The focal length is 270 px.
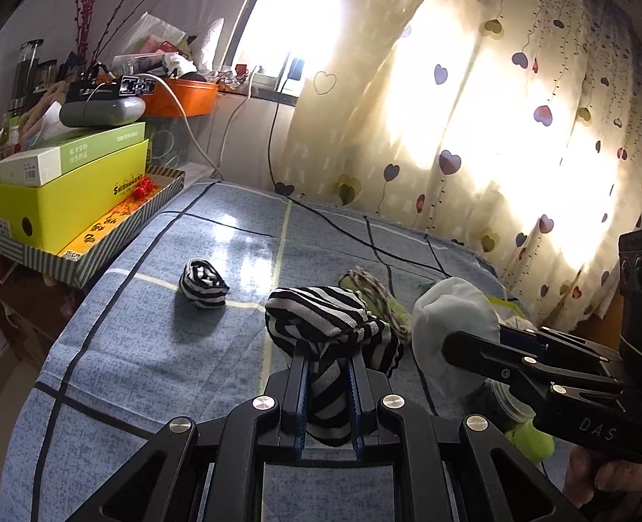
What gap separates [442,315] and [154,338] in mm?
221

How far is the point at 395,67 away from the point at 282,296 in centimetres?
58.5

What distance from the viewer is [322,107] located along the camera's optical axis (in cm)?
48.8

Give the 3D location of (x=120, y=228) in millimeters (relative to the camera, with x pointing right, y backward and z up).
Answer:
(-247, -271, 45)

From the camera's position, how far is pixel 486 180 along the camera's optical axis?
1.994 ft

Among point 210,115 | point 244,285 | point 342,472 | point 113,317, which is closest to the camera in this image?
point 342,472

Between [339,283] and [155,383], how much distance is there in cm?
23.5

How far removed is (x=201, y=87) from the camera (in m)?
0.44

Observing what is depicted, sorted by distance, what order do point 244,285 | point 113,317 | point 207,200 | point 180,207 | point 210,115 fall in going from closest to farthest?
point 113,317, point 244,285, point 180,207, point 207,200, point 210,115

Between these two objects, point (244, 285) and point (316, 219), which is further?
point (316, 219)

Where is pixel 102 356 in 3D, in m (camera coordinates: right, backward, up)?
(-0.175, -0.157, -0.072)

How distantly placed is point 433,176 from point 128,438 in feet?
2.46

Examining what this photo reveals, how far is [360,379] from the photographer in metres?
0.09

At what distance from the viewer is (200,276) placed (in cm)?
24.1

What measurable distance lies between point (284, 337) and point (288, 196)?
47.7 centimetres

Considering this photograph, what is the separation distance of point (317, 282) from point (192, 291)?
165 millimetres

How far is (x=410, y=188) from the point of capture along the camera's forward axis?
621 millimetres

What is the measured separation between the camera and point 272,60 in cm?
54.4

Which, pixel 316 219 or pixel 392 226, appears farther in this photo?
pixel 392 226

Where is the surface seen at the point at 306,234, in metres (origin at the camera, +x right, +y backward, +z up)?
(-0.025, -0.458, 0.044)

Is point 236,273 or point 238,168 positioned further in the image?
point 238,168

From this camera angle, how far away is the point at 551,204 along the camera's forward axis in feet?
2.11

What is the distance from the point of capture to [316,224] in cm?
50.0
